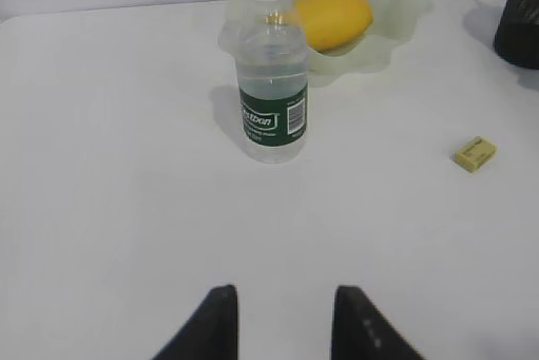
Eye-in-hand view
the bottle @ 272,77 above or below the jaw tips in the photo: Above.
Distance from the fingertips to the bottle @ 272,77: 30 cm.
